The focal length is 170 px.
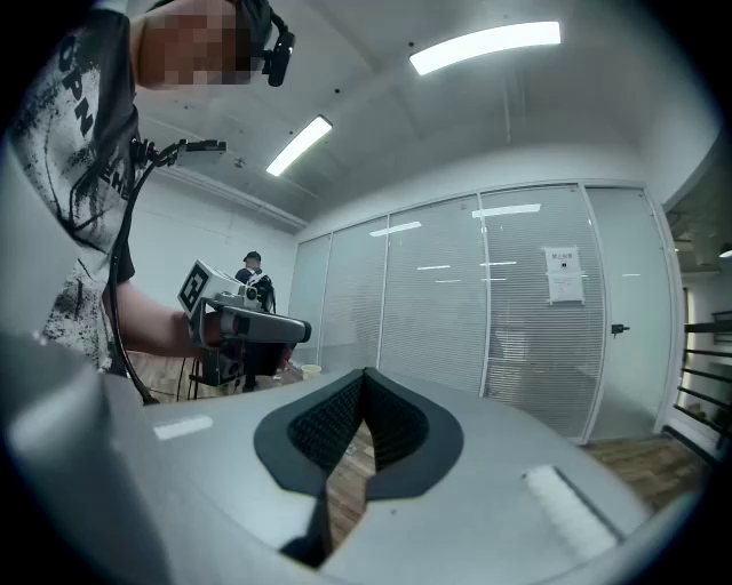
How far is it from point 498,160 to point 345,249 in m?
2.200

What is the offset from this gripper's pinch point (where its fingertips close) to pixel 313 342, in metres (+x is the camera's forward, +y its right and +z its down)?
(2.413, -0.805, 0.790)

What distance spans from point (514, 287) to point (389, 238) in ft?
4.625

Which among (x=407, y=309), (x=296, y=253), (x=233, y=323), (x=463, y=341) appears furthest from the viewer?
(x=296, y=253)

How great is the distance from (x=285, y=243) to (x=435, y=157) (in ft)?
9.781

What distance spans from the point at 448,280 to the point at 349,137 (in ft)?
8.034

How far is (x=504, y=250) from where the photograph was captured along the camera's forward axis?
1.278 m

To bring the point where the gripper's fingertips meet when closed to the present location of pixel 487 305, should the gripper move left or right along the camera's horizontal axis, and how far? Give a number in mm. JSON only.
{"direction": "right", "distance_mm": 1036}

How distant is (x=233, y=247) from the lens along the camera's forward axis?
2.552m

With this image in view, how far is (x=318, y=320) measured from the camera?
2532mm

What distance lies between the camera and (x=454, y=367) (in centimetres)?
138.0

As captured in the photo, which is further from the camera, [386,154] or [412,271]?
[386,154]

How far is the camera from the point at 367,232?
7.434 ft

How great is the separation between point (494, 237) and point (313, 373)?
8.223ft

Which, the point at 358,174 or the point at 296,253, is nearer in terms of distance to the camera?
the point at 358,174

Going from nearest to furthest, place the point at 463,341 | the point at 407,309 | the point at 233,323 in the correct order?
the point at 233,323, the point at 463,341, the point at 407,309

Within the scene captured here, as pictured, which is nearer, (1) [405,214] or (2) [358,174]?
(1) [405,214]

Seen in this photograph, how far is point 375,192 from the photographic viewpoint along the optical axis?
2.306m

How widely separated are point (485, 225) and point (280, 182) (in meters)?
3.374

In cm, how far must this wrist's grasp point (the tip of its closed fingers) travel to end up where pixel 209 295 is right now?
19.5

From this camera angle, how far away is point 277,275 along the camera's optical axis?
10.023 ft

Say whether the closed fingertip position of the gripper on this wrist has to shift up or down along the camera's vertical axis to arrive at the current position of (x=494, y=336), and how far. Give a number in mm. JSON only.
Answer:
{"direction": "down", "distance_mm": 361}

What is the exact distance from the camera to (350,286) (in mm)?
2272

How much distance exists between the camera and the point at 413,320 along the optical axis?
169.6 cm

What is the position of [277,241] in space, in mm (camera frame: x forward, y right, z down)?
(3120, -1757, -891)

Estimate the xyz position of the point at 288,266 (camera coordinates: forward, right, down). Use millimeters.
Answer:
(3230, -1541, -400)

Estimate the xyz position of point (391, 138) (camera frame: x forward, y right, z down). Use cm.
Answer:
(206.4, 35.8, -216.7)
